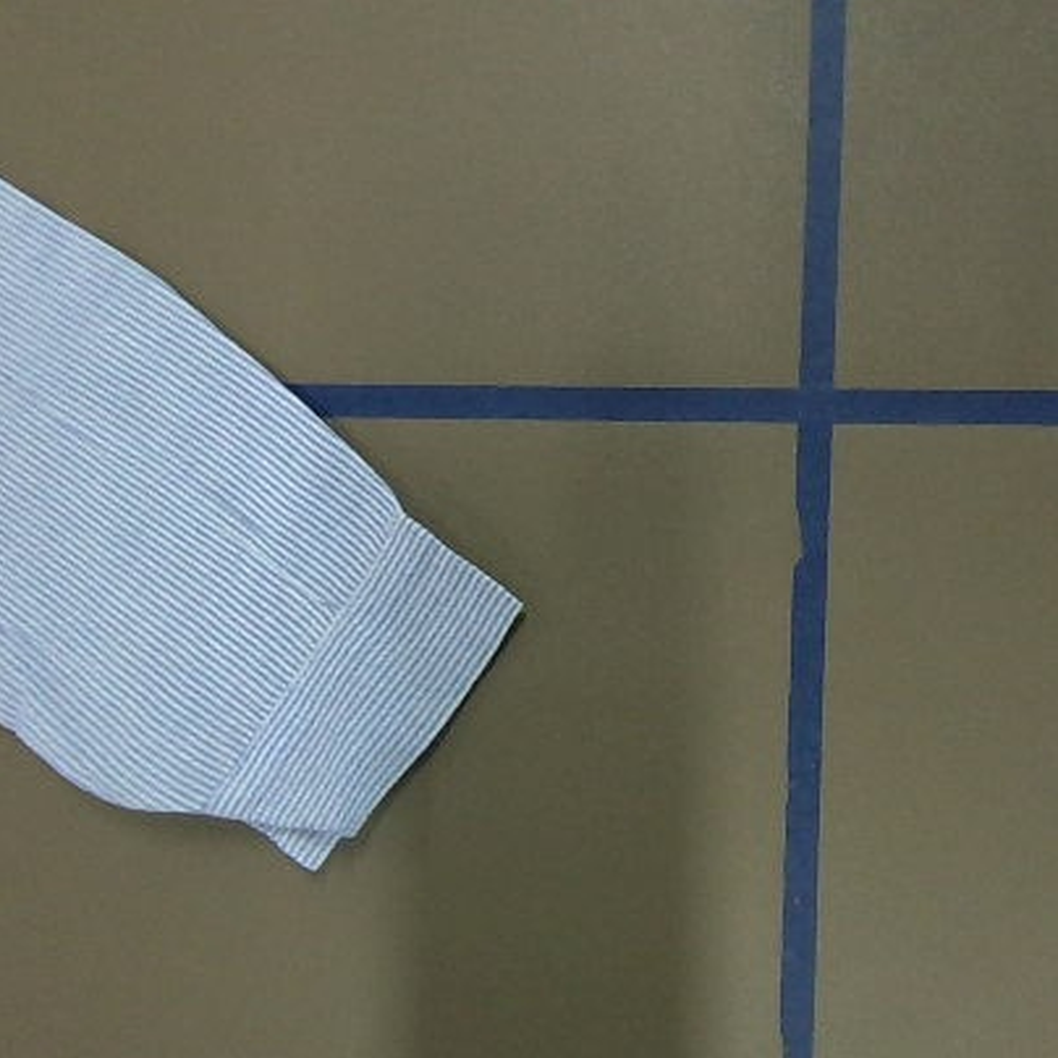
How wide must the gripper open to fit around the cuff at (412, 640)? ~4.2 cm
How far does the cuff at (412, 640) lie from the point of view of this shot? ~35.7 cm
